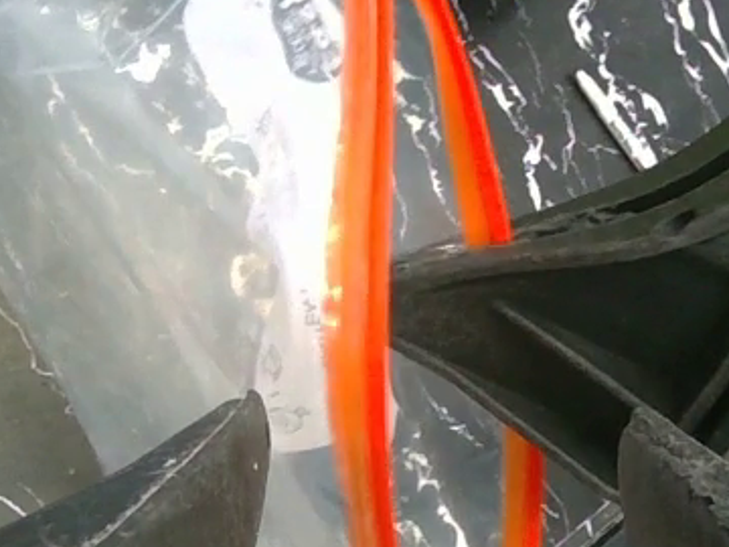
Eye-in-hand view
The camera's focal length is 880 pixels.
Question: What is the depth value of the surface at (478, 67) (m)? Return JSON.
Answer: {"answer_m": 0.52}

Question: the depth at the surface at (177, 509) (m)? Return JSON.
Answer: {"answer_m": 0.10}

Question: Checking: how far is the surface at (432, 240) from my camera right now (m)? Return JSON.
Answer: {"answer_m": 0.48}

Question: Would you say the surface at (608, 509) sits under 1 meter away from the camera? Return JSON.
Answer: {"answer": true}

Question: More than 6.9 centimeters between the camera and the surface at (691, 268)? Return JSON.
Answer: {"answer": true}

